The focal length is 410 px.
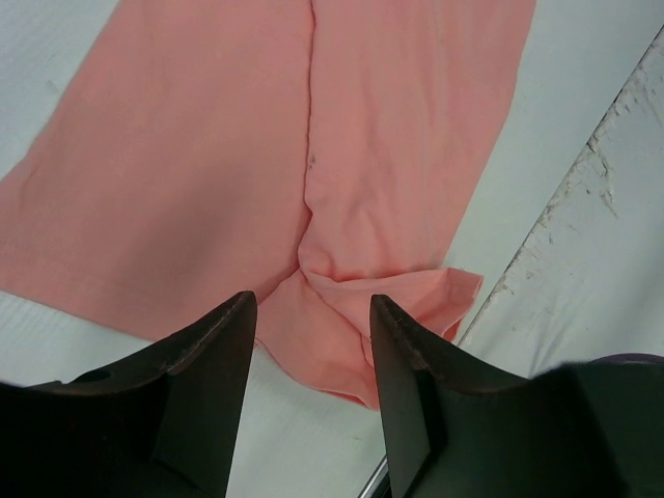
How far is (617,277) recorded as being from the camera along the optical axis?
0.432 metres

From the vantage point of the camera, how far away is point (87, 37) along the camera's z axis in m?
0.221

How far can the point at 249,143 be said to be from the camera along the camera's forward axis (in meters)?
0.263

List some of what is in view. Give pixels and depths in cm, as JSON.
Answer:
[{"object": "pink t-shirt", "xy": [353, 311], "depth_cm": 30.3}]

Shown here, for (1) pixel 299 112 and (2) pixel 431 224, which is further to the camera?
(2) pixel 431 224

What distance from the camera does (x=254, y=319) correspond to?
15.1 centimetres

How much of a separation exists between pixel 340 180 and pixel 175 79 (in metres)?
0.123

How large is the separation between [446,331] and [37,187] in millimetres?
277

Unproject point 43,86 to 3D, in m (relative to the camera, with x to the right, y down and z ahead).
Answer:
(-0.154, -0.091, 0.216)

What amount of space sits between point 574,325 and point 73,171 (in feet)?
1.494

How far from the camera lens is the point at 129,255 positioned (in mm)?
243

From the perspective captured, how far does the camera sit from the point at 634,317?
454mm

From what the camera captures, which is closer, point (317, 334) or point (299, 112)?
point (299, 112)

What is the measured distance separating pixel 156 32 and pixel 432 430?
0.852 ft

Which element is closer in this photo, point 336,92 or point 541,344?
point 336,92

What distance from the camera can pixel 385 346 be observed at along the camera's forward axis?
4.32 inches

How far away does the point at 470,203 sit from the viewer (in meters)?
0.341

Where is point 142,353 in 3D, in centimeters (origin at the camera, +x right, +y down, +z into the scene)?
(-4.1, 2.2, 9.0)
